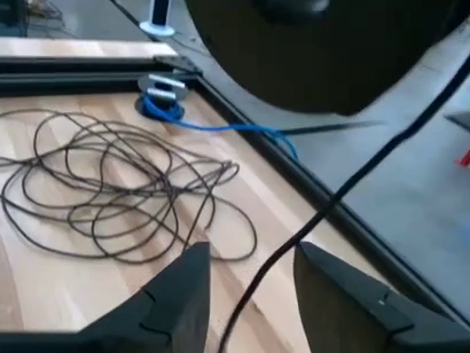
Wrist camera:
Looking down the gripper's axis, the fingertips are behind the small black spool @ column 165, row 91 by 40.9 centimeters.
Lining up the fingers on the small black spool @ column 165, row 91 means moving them 8.2 centimeters to the left and 1.3 centimeters up.
